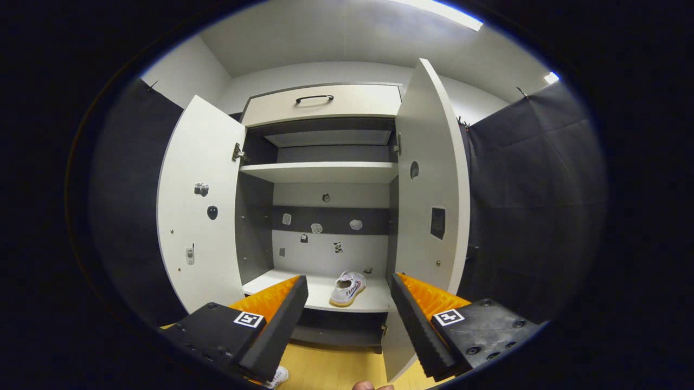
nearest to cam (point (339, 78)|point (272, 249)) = point (272, 249)
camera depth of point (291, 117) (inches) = 17.4
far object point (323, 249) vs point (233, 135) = point (323, 249)
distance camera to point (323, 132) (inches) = 22.4
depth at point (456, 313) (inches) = 2.3
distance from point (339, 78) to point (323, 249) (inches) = 55.8
